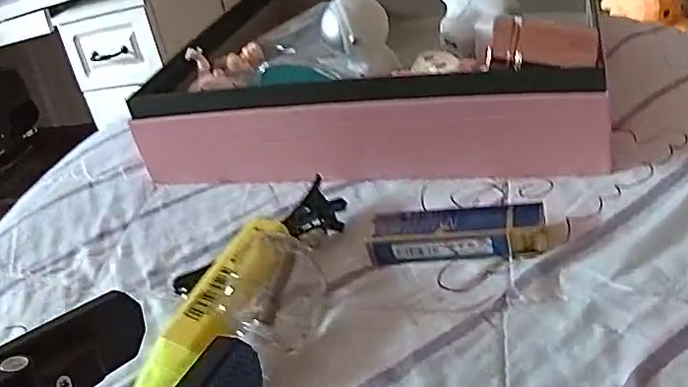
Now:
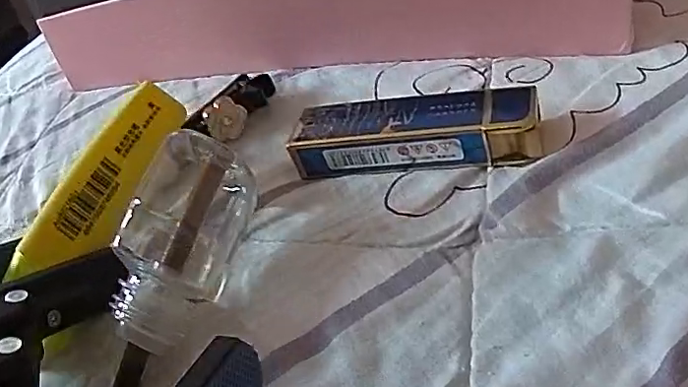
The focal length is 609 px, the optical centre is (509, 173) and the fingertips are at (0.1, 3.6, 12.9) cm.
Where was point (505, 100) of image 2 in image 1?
[522, 212]
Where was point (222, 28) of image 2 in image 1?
[293, 146]
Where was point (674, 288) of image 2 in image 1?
[637, 333]
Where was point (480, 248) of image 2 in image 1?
[508, 311]
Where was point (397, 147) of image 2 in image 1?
[445, 243]
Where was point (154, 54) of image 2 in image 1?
[233, 162]
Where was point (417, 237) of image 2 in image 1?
[464, 305]
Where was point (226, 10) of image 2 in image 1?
[297, 133]
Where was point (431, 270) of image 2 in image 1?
[475, 325]
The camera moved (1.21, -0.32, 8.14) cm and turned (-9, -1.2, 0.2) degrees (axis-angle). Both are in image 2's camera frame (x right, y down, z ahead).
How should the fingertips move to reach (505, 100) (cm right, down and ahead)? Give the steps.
In image 1: (522, 212)
Lens distortion: small
Without the rotation = (522, 212) rotated by (9, 1.2, -0.2) degrees = (535, 116)
Disparity in x = 535 − 505 = 30 px
Pixels from centre = 535 − 509 = 26 px
Depth = (focal length × move right − pixels from centre × move ahead) ÷ disparity = (609 × 1.21 − 26 × 8.14) ÷ 30 = (736.89 − 211.64) ÷ 30 = 525.25 ÷ 30 = 17.5 cm
Right of the camera = (x − centre x) × depth ÷ focal length = (505 − 509) × 17.5 ÷ 609 = -0.1 cm
Down from the camera = (y − centre y) × depth ÷ focal length = (100 − 173) × 17.5 ÷ 609 = -2.1 cm
From the fingertips = (right, down, depth) − fingertips = (-0.1, -2.1, 17.5) − (0.1, 3.6, 12.9) = (-0.2, -5.7, 4.6) cm
Between the fingers? no
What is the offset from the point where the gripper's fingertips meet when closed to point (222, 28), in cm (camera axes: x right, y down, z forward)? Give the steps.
In image 1: (293, 146)
Lens distortion: too large to triangulate
Estimated depth ≈ 22.8 cm
Right of the camera ≈ -11.9 cm
Down from the camera ≈ -6.0 cm
From the fingertips = (right, down, depth) − fingertips = (-11.9, -6.0, 22.8) − (0.1, 3.6, 12.9) = (-12.0, -9.6, 9.9) cm
Between the fingers? no
